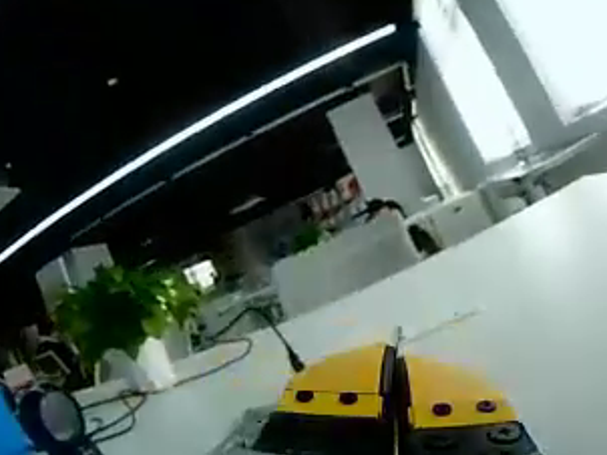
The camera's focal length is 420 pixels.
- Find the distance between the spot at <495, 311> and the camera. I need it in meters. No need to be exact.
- 0.5 m
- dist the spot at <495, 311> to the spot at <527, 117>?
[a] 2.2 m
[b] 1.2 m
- [a] 2.2 m
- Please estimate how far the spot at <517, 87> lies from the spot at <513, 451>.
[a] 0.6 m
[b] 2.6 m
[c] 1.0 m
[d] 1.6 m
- [b] 2.6 m
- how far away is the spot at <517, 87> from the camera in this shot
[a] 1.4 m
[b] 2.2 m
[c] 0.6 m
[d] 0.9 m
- [b] 2.2 m
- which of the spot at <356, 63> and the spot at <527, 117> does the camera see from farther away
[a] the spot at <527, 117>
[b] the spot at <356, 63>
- [b] the spot at <356, 63>
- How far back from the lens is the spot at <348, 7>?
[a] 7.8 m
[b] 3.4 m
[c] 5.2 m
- [b] 3.4 m
